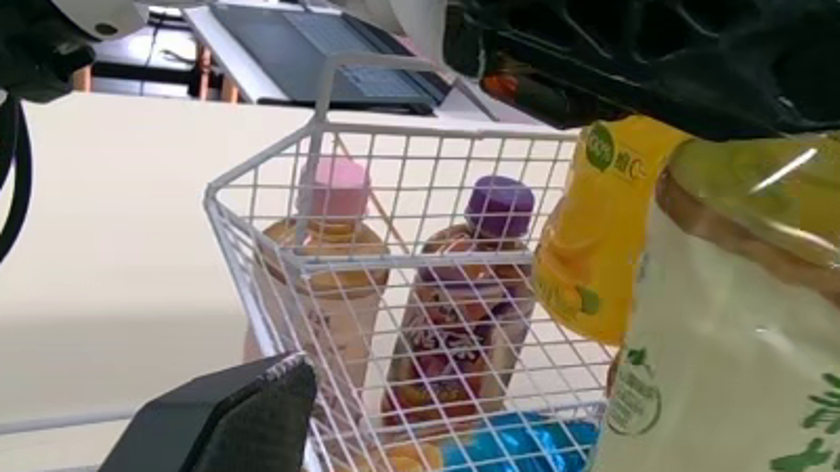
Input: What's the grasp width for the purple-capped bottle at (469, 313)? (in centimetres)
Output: 5.8 cm
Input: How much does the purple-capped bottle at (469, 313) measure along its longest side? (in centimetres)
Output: 11.6 cm
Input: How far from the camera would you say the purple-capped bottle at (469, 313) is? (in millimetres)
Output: 387 mm
